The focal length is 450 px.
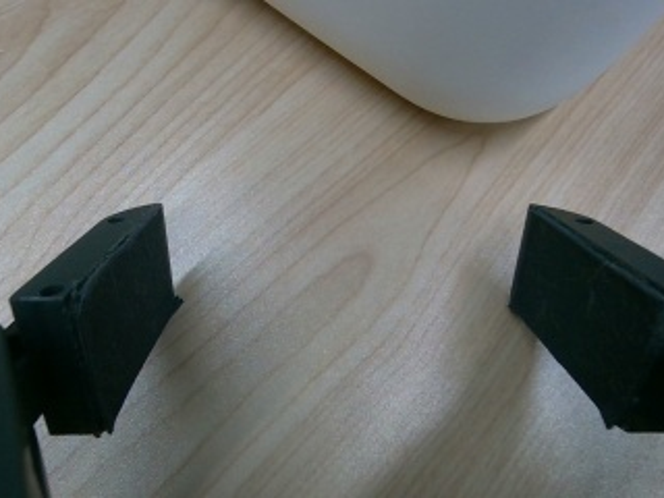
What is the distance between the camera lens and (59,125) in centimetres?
12.0

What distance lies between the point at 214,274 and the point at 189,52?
2.82 inches

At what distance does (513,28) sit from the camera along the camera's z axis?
0.092 m

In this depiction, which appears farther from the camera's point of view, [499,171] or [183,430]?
[499,171]

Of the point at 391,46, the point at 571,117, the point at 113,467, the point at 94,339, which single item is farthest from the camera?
the point at 571,117

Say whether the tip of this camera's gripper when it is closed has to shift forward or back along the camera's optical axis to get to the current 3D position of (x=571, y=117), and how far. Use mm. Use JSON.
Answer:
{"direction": "forward", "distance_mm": 23}

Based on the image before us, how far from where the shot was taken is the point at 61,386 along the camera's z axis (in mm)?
63

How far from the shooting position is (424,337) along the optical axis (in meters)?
0.104

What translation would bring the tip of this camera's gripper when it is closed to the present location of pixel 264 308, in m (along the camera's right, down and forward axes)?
(-0.016, 0.018, -0.004)

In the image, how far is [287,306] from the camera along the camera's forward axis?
0.343 ft

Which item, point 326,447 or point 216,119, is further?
point 216,119

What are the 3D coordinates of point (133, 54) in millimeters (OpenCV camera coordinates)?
(-59, -58, 131)

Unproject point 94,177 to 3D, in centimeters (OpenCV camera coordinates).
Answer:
(-6.2, -1.9, 11.5)

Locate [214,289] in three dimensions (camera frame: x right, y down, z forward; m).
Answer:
(-0.028, 0.010, 0.105)

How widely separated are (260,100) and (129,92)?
0.037m

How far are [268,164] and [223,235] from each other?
0.91 inches

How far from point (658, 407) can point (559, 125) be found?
0.087 m

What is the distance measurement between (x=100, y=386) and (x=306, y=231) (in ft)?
0.196

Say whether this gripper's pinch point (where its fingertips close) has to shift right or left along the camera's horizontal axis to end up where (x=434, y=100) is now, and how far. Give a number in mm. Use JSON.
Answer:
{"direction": "right", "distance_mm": 26}

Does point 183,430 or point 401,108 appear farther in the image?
point 401,108

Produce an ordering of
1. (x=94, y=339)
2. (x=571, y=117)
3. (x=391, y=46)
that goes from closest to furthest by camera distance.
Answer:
(x=94, y=339)
(x=391, y=46)
(x=571, y=117)

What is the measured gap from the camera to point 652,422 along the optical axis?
68 mm

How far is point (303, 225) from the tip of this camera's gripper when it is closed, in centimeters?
0.9

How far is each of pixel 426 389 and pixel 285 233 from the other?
4.9 cm

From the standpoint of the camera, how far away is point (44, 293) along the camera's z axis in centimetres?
6.1

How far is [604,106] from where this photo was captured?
13.3cm

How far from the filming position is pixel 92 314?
63 mm
